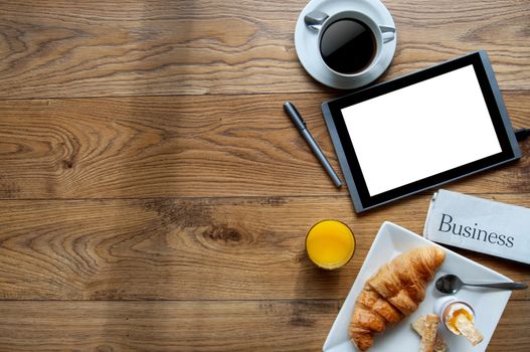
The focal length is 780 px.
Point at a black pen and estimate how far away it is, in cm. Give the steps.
Location: (311, 141)
Edge pixels: (286, 102), (339, 186)
Size in pixels = √((339 - 286)² + (186 - 102)²) = 99 px
Real size ≈ 14.6 cm
Depth = focal length × real size / size in pixels = 780 × 14.6 / 99 = 115.0 cm
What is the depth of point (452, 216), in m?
1.12
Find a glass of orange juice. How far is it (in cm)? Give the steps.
Location: (330, 243)
Edge pixels: (307, 234), (352, 253)
Size in pixels = √((352 - 307)² + (253 - 234)²) = 49 px
Real size ≈ 7.0 cm
Depth = focal length × real size / size in pixels = 780 × 7.0 / 49 = 111.4 cm
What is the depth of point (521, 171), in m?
1.14
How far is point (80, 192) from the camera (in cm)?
116.1
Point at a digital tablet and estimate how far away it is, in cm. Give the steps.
Location: (420, 130)
Edge pixels: (338, 156), (503, 104)
Size in pixels = √((503 - 338)² + (156 - 104)²) = 173 px
Real size ≈ 25.1 cm
Depth = focal length × real size / size in pixels = 780 × 25.1 / 173 = 113.2 cm
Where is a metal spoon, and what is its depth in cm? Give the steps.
Location: (458, 284)
Edge pixels: (436, 284), (527, 286)
Size in pixels = √((527 - 436)² + (286 - 284)²) = 91 px
Real size ≈ 12.8 cm
Depth = focal length × real size / size in pixels = 780 × 12.8 / 91 = 109.7 cm
